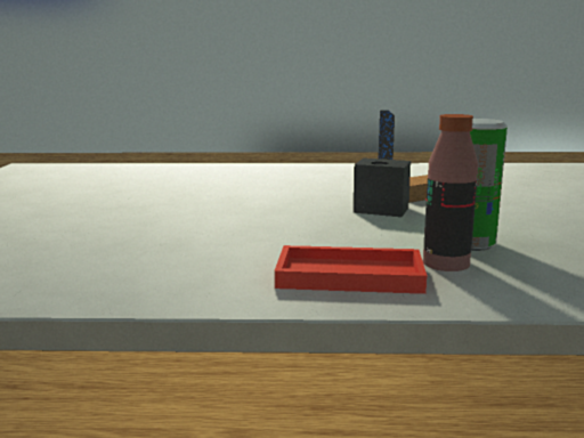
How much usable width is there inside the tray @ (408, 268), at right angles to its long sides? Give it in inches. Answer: 2.3
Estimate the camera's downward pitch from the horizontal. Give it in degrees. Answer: 16
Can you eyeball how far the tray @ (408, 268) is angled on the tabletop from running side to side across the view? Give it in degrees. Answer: 6
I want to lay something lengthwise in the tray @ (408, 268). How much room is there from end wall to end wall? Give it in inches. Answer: 4.8
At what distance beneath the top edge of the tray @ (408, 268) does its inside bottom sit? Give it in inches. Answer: 0.4
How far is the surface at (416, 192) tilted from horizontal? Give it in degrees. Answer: 89
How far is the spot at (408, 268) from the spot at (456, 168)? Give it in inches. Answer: 4.1
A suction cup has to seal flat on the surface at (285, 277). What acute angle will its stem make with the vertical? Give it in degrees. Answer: 89
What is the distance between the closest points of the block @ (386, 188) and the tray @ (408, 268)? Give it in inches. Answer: 6.7
